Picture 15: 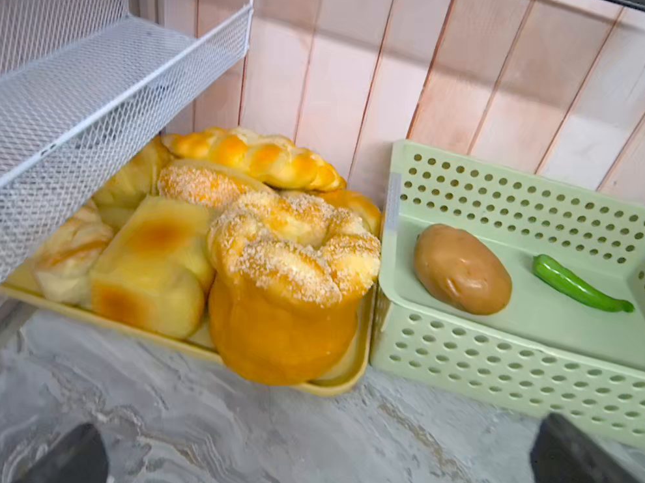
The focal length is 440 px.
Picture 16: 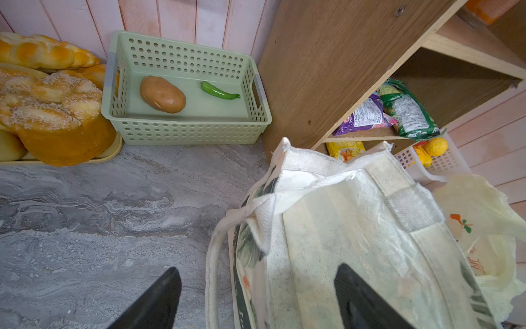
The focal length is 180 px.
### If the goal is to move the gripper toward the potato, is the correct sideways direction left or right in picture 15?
right

